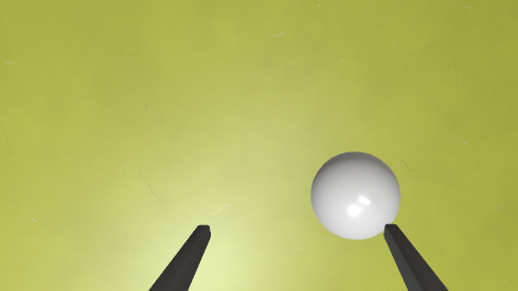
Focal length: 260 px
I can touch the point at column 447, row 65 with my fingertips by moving 0.136 meters right, 0.070 meters up and 0.149 meters forward.
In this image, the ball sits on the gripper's right.
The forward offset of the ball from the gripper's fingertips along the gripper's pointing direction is 0.041 meters.
